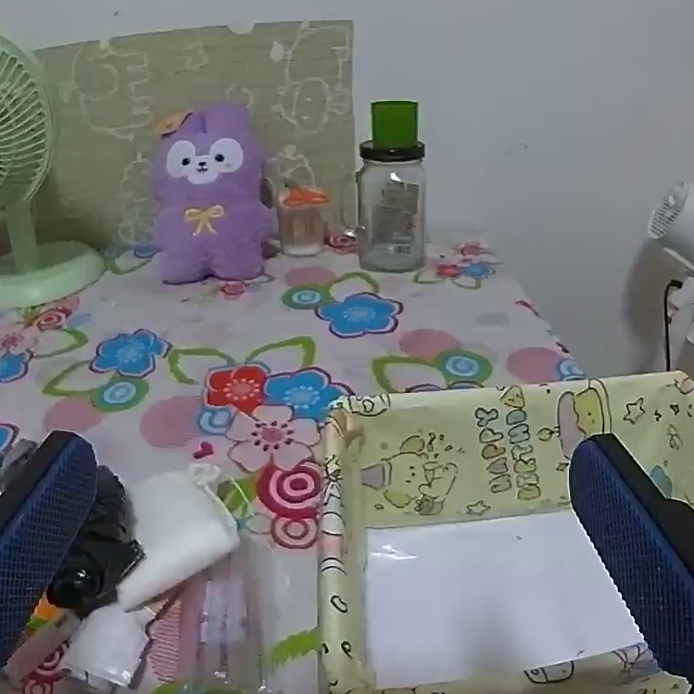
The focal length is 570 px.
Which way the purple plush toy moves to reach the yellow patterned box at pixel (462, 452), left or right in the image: right.
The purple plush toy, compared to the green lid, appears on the left side in the image.
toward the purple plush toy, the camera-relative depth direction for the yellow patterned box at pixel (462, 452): farther
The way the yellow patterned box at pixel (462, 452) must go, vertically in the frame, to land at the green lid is up.
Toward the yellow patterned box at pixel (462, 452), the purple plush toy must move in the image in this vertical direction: down.
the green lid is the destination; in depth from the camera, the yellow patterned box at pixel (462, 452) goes farther
